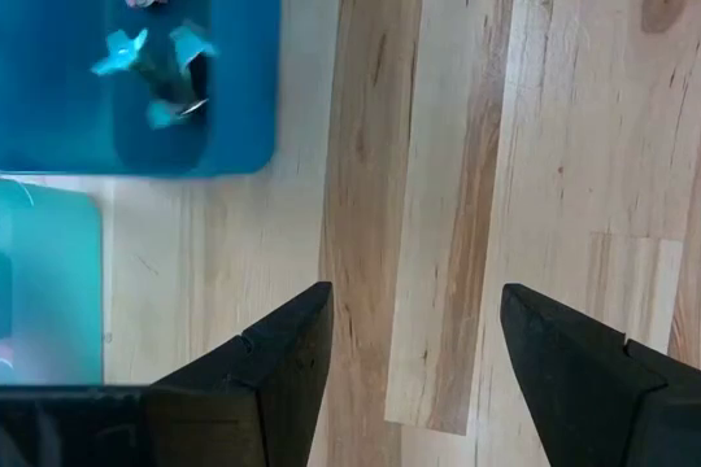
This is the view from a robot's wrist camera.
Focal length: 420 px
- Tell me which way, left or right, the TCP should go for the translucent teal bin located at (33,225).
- To bring the tool in line with the translucent teal bin located at (33,225), nudge it left.
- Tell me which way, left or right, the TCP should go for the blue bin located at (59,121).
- To bring the tool in line with the blue bin located at (59,121), nudge it left.
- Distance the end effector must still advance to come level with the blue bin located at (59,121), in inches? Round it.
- The axial distance from the jaws to the blue bin located at (59,121) is 6 in.
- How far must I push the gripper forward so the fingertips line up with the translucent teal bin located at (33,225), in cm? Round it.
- Along where the gripper points, the separation between its tips and the translucent teal bin located at (33,225) is 10 cm.
